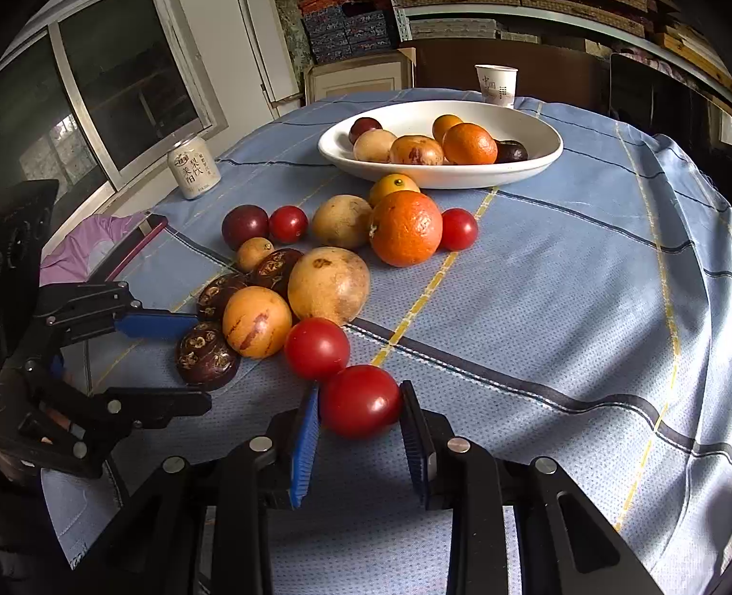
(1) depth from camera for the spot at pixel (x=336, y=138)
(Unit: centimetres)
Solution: 30.9 centimetres
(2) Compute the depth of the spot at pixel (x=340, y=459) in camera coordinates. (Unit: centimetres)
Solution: 11.1 centimetres
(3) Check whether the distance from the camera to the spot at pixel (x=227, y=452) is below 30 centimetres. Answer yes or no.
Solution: Yes
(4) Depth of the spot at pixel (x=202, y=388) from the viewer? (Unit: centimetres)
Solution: 13.7 centimetres
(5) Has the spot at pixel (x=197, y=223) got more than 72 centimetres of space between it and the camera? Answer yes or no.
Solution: No
